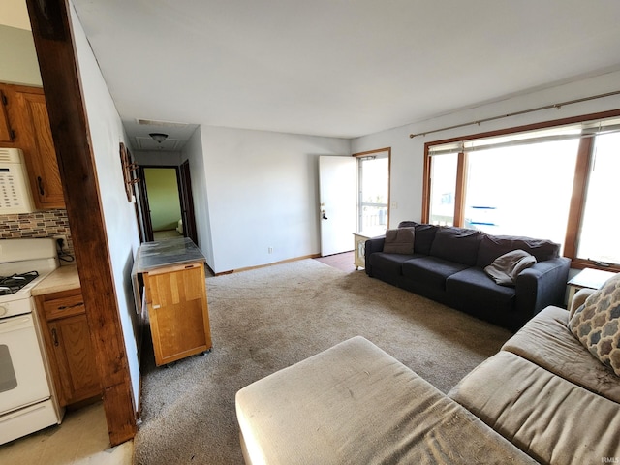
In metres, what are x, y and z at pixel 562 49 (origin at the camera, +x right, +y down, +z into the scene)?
(1.84, -1.33, 1.85)

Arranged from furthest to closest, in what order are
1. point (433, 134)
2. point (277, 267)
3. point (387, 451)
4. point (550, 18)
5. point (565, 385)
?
point (277, 267) > point (433, 134) > point (550, 18) > point (565, 385) > point (387, 451)

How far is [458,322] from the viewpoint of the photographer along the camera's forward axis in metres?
2.56

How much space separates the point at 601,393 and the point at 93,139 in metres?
2.83

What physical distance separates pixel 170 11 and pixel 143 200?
17.5ft

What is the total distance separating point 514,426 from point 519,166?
10.0ft

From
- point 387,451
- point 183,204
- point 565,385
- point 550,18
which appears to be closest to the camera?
point 387,451

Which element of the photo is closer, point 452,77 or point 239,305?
point 452,77

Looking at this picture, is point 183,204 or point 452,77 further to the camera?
point 183,204

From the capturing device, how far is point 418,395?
3.61 ft

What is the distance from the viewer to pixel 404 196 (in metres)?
4.25

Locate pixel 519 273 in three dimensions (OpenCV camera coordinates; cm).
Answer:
(193, 38, 233)

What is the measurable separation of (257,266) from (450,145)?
353 centimetres

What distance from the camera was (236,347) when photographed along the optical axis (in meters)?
2.29

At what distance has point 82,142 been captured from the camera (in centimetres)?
119

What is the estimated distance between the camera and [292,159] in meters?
4.55

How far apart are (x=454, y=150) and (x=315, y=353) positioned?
3.17 metres

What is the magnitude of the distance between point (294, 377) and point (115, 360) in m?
0.98

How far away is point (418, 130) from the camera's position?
389 centimetres

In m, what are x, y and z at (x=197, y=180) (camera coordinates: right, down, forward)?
(-2.00, -0.92, 4.49)

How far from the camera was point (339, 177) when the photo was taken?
16.5ft

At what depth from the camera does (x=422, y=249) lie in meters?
3.62

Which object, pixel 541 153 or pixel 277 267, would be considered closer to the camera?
pixel 541 153
